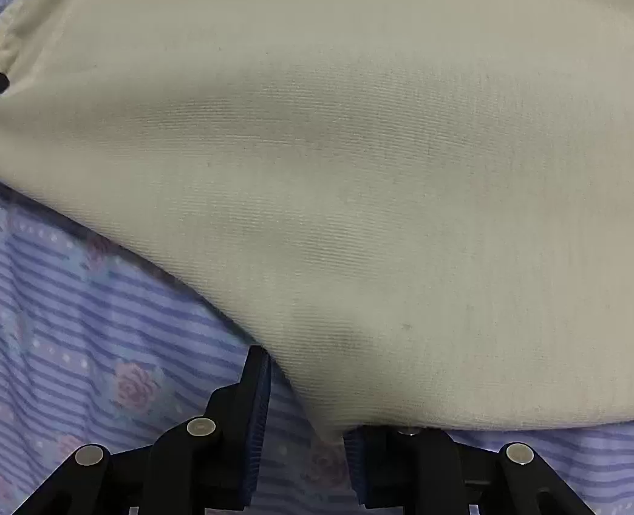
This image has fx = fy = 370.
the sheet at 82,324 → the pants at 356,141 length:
14cm
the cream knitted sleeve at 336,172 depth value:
12cm
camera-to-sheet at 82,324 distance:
14cm
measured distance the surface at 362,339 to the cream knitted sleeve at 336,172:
5cm
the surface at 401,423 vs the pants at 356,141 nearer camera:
the surface at 401,423
